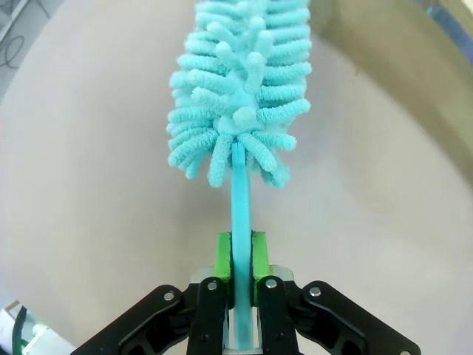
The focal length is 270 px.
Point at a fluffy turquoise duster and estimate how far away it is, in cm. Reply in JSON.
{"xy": [239, 85], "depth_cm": 11.8}
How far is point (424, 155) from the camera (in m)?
0.247
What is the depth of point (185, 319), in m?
0.095
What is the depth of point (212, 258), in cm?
24.0
